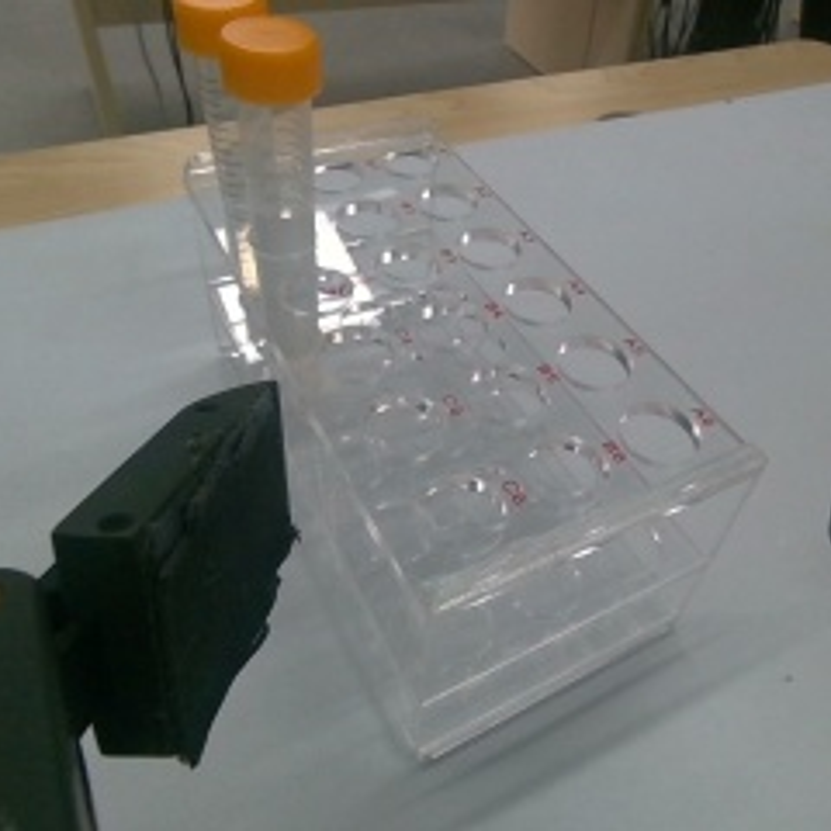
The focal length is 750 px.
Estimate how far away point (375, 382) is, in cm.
16.3
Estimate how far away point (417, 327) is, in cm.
17.6
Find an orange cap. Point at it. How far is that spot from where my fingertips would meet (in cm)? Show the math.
Where the fingertips would meet: at (547, 465), depth ≈ 11.4 cm
Orange cap: at (268, 43), depth ≈ 15.4 cm
Forward = object depth − fingertip depth = 15.4 − 11.4 = 4.0 cm
Right of the fingertips ≈ -5.4 cm
Down from the fingertips ≈ -8.4 cm
Total distance = √(forward² + right² + down²) = √(4.0² + (-5.4)² + (-8.4)²) = 10.8 cm
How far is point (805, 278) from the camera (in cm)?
32.9
